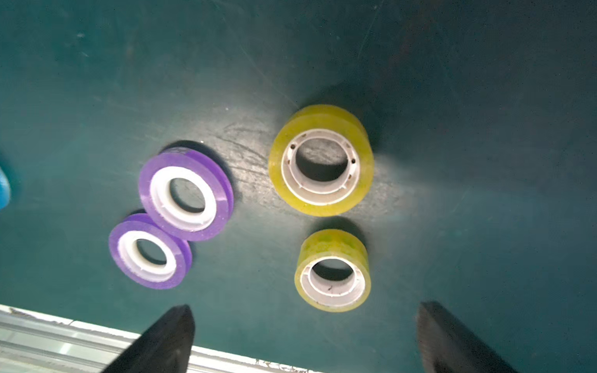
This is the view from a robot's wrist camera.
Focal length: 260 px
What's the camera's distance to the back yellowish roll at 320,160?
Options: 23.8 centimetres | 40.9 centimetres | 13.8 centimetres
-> 13.8 centimetres
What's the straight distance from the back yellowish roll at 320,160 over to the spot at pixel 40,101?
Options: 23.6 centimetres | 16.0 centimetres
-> 16.0 centimetres
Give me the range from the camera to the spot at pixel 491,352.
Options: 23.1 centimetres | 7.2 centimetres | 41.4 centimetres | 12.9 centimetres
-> 7.2 centimetres
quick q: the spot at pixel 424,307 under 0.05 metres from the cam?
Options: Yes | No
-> No
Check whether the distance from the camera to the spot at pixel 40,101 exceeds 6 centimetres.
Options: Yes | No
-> Yes
